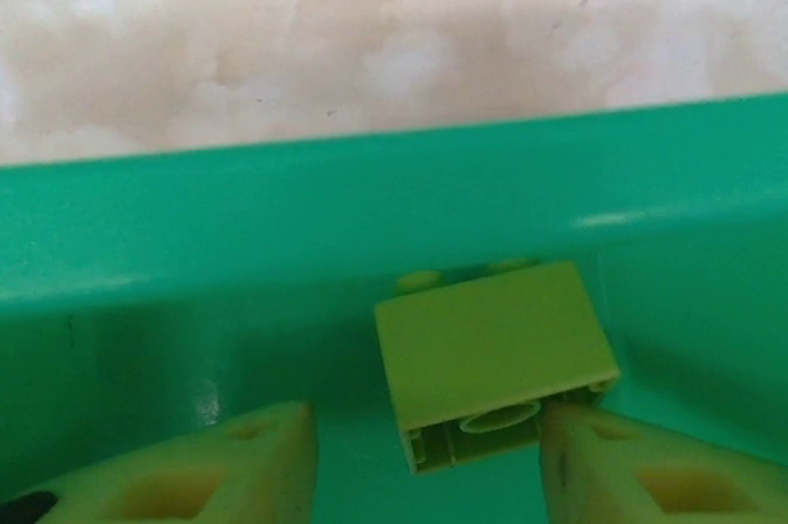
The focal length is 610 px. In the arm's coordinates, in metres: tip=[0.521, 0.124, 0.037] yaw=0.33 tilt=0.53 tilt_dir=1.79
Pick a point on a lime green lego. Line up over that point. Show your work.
Lime green lego: at (480, 350)
Going straight down, the gripper lands at: (437, 428)
Error right in the image ≈ 0.006 m
Error up in the image ≈ 0.014 m
Image right, in the arm's axes = (cos(yaw), sin(yaw)) = (cos(0.33), sin(0.33)) = (0.946, 0.324)
Image up, in the arm's axes = (-sin(yaw), cos(yaw)) = (-0.324, 0.946)
Move = error right * image right + error up * image up = 0.006 * (0.946, 0.324) + 0.014 * (-0.324, 0.946) = (0.001, 0.015) m
New position = tip + move = (0.521, 0.124) + (0.001, 0.015) = (0.522, 0.139) m
Length of the move = sqrt(0.001^2 + 0.015^2) = 0.015 m
Already lined up (within 0.02 m)? 0.015 < 0.02, so yes
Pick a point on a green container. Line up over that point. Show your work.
Green container: at (143, 330)
Going straight down, the gripper lands at: (437, 428)
Error right in the image ≈ -0.050 m
Error up in the image ≈ 0.014 m
Image right, in the arm's axes = (cos(yaw), sin(yaw)) = (cos(0.33), sin(0.33)) = (0.946, 0.324)
Image up, in the arm's axes = (-sin(yaw), cos(yaw)) = (-0.324, 0.946)
Move = error right * image right + error up * image up = -0.050 * (0.946, 0.324) + 0.014 * (-0.324, 0.946) = (-0.052, -0.003) m
New position = tip + move = (0.521, 0.124) + (-0.052, -0.003) = (0.469, 0.121) m
Length of the move = sqrt((-0.052)^2 + (-0.003)^2) = 0.052 m
Already lined up (within 0.02 m)? 0.052 >= 0.02, so no
